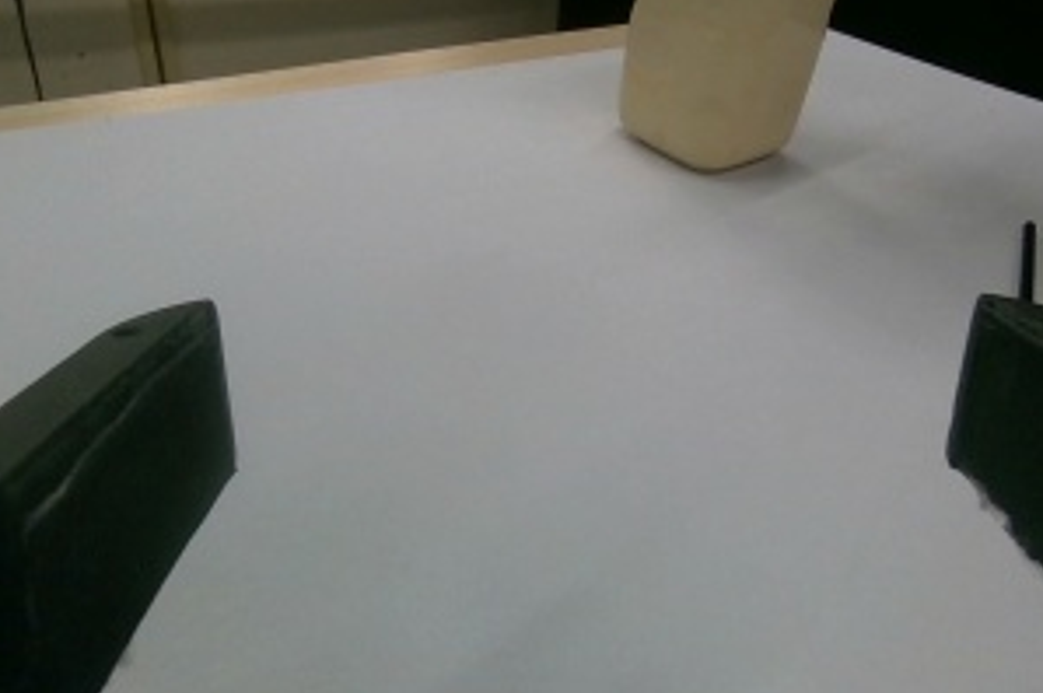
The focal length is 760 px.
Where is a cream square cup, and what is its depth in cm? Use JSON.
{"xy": [733, 5], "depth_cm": 35.8}
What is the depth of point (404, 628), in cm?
18.2
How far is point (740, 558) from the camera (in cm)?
20.7
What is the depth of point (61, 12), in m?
1.289
